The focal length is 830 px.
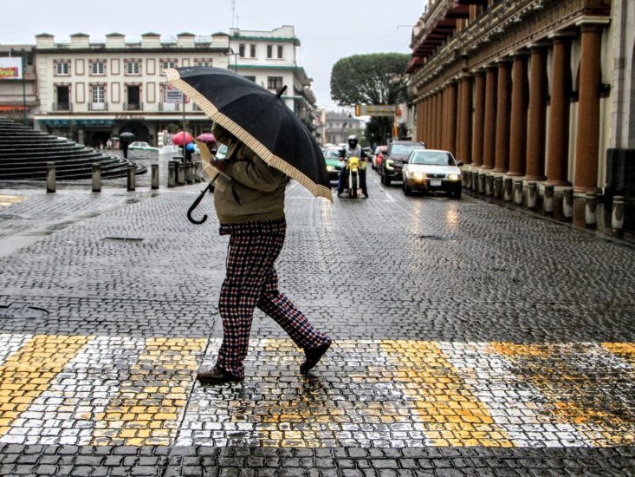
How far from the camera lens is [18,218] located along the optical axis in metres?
16.1

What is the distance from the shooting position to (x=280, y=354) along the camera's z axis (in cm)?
627

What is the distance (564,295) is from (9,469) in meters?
6.63

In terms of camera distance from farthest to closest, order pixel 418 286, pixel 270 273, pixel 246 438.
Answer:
pixel 418 286 > pixel 270 273 > pixel 246 438

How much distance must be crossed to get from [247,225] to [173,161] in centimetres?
2636

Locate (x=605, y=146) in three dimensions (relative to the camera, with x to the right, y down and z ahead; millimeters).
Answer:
(8578, -2753, 25050)

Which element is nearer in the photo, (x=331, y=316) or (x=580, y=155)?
(x=331, y=316)

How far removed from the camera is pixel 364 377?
18.7ft

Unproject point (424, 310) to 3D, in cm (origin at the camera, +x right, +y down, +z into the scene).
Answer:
(103, 70, 811)

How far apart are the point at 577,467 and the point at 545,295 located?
506cm

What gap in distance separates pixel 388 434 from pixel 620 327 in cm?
375

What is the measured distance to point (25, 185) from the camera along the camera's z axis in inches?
1023

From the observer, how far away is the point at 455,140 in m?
48.2

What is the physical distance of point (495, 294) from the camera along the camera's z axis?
29.9ft

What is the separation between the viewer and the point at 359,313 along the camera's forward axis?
7.88 meters

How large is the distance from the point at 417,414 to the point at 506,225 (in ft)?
42.3

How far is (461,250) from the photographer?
12.9 metres

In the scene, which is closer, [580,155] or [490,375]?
[490,375]

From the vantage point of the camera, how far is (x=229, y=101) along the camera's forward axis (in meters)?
4.97

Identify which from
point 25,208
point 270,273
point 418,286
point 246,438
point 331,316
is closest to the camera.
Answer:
point 246,438

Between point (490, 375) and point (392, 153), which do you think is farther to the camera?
point (392, 153)

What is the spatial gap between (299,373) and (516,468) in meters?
1.94

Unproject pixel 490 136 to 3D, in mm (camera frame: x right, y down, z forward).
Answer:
(7484, -4399, 36149)
